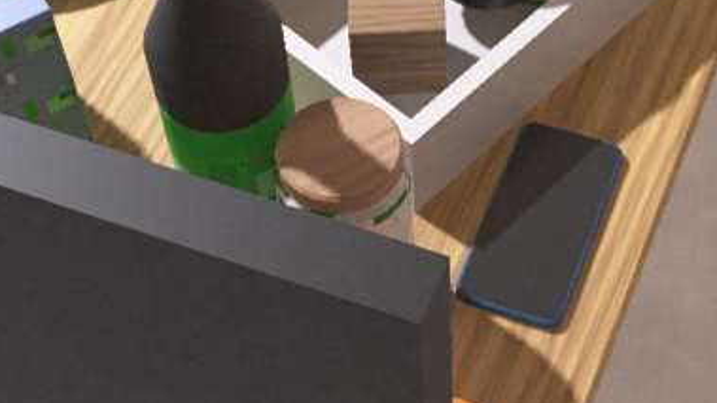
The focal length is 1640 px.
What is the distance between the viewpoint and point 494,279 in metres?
0.99

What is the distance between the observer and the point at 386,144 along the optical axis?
879mm

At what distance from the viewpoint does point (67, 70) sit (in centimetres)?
93.6

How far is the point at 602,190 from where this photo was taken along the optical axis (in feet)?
3.37

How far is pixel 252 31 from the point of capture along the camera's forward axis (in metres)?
0.85

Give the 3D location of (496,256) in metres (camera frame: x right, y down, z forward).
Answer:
(0.085, 0.034, 1.004)

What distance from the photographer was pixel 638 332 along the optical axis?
194.0cm

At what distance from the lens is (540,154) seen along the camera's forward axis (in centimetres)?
104.4

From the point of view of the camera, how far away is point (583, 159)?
1.04 metres

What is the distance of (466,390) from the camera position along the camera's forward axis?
37.92 inches
